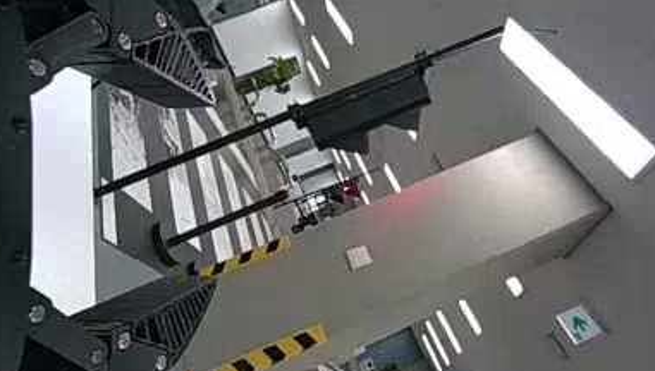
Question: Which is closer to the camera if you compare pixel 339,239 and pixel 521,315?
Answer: pixel 339,239

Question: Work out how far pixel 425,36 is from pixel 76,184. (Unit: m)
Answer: 3.88 metres

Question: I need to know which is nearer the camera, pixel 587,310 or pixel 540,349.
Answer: pixel 587,310

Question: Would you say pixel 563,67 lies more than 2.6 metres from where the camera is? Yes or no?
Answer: no

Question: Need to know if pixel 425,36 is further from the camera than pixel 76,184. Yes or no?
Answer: yes

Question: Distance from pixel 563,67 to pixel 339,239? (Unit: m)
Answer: 1.67 metres

